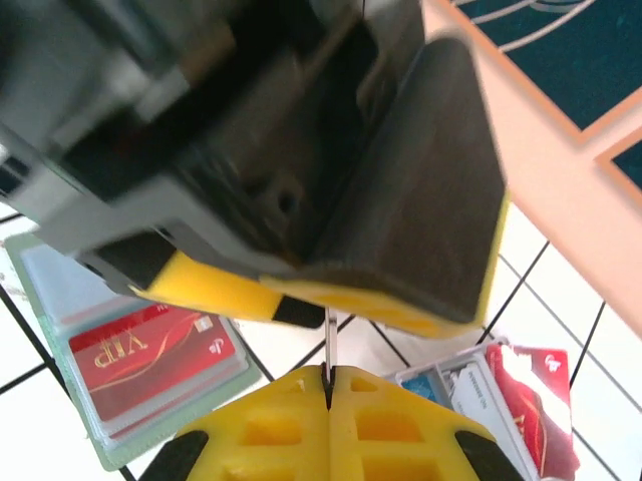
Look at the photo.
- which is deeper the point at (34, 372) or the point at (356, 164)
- The point at (34, 372), I'd say.
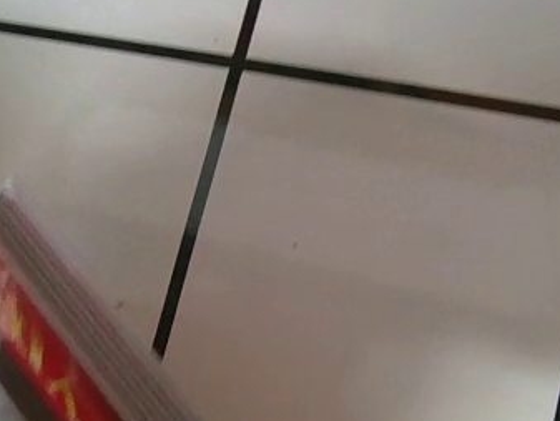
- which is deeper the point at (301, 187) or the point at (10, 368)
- The point at (301, 187), I'd say.
